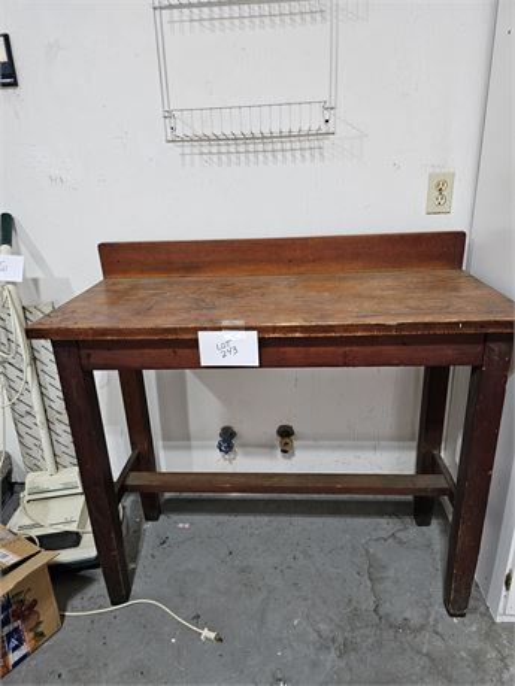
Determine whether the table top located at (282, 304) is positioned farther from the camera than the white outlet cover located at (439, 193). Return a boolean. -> false
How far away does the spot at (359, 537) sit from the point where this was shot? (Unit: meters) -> 1.706 meters
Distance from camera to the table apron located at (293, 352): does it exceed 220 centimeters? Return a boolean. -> false
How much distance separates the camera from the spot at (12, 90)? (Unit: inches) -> 60.0 inches
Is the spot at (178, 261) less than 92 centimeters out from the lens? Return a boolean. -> false
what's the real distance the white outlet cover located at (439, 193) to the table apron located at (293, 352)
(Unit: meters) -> 0.650 meters
